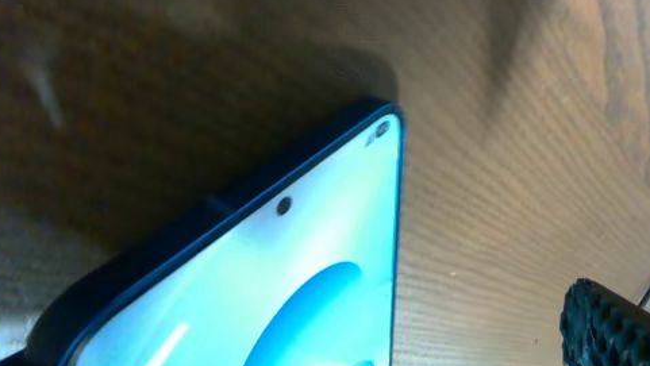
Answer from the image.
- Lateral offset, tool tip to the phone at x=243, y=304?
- Roughly 24 mm left for the phone at x=243, y=304.
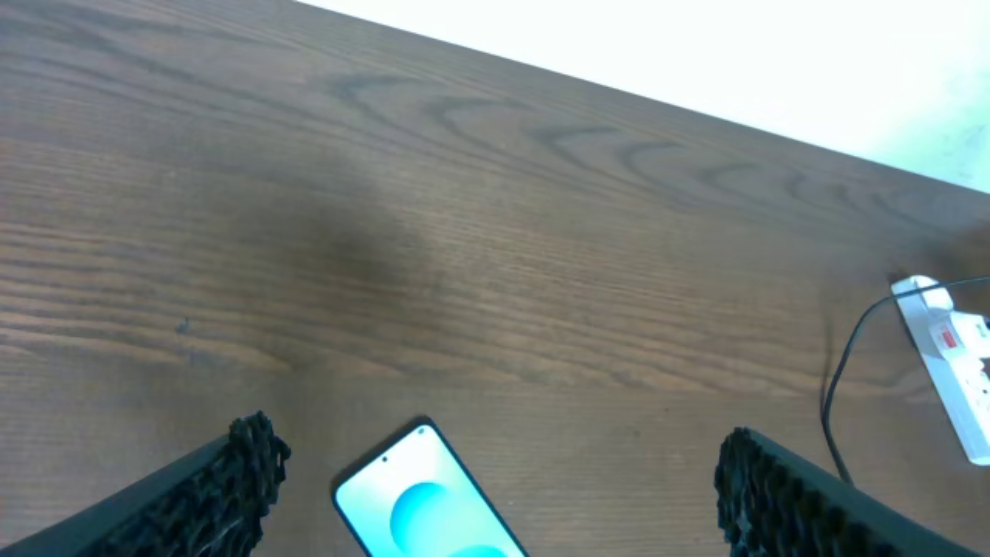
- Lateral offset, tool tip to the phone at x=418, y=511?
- Roughly 49 mm left for the phone at x=418, y=511.
